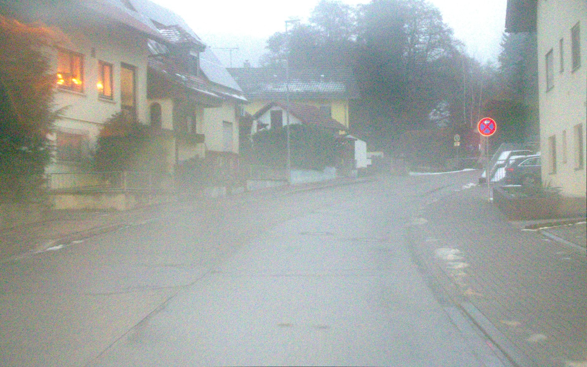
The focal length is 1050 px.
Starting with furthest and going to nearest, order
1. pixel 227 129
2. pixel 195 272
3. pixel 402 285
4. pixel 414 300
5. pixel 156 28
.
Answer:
pixel 227 129, pixel 156 28, pixel 195 272, pixel 402 285, pixel 414 300

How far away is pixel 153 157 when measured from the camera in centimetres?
3313

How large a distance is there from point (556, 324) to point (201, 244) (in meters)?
10.7

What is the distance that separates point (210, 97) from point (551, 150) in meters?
14.9

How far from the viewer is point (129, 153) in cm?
3265

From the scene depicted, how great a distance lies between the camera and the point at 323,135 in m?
55.2

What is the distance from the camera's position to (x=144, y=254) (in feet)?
57.6

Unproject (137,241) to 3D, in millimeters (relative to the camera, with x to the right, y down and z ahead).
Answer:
(-3010, 1192, 20441)

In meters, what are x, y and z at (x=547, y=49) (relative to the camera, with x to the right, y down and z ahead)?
(8.18, -4.14, 33.47)

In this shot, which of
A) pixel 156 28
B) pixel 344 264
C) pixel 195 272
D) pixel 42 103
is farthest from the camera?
pixel 156 28

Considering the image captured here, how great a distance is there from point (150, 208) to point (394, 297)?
1983 centimetres

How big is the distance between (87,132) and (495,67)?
1329 cm

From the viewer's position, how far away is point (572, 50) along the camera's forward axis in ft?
95.4

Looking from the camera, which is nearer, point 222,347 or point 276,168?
point 222,347

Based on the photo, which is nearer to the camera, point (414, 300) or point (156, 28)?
point (414, 300)

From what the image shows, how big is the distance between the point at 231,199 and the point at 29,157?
18.3m

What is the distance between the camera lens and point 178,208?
102 feet

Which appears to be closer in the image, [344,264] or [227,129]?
[344,264]

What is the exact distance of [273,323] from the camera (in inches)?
403

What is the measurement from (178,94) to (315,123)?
2719 centimetres

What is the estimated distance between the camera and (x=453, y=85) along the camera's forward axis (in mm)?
34034

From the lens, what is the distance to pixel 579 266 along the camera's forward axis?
1467 centimetres

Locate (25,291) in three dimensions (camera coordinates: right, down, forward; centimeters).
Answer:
(-322, 134, 1268)
